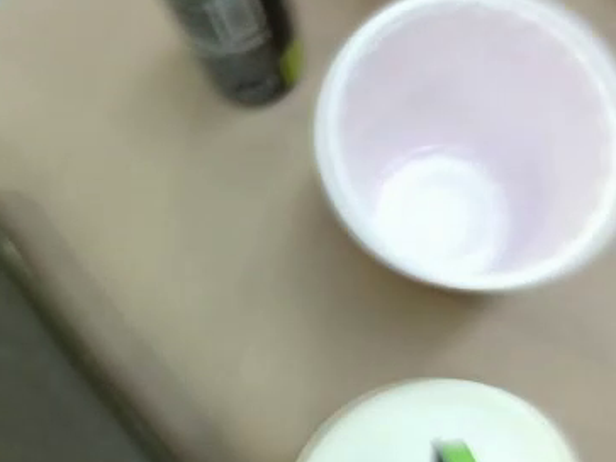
Would you say pixel (9, 21) is behind pixel (150, 366), depth-wise, from the camera's view? Return a boolean. true
Pixel (196, 416) — depth? Reply in plain English. 259 millimetres.
Tell me the distance from the camera to pixel (285, 359). Reply in plain English. The camera is 265 millimetres from pixel (285, 359).
Distance from pixel (9, 21) to pixel (150, 366)? Reply in plain English. roughly 207 millimetres
Could you work out the distance between pixel (121, 374) and pixel (285, 359)? Reply in plain English. Estimated: 74 millimetres.
